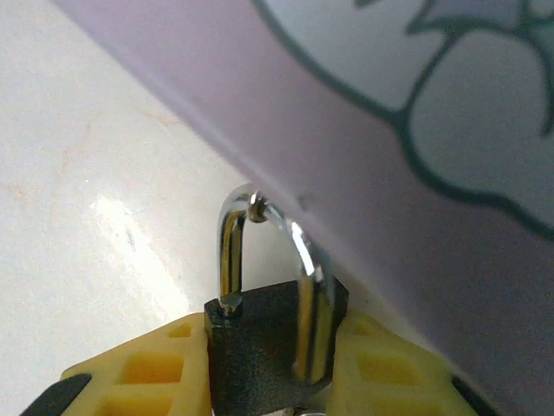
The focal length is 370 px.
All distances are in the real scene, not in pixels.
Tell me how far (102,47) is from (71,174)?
4.1 centimetres

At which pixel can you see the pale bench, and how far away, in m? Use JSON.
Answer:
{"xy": [52, 165], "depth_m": 0.114}

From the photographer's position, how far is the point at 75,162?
0.113 meters

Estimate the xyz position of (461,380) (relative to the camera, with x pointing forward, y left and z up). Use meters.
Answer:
(0.065, -0.032, -0.030)

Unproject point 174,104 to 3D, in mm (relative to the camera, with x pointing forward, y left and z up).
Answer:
(106, 30, 30)

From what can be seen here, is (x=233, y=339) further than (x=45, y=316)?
No

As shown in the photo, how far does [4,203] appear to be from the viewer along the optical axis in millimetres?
117

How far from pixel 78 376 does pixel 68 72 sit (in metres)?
0.094

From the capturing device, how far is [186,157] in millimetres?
107

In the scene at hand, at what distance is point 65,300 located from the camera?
114mm

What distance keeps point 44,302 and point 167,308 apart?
0.043 m

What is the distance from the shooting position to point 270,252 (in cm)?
10.4

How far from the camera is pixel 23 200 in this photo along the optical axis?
0.381 feet

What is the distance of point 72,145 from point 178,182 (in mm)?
38

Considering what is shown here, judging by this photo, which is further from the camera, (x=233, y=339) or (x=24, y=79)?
(x=24, y=79)

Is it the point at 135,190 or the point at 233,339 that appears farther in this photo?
the point at 135,190

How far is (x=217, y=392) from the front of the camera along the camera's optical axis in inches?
3.25

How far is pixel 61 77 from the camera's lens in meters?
0.113

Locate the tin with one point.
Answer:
(418, 118)
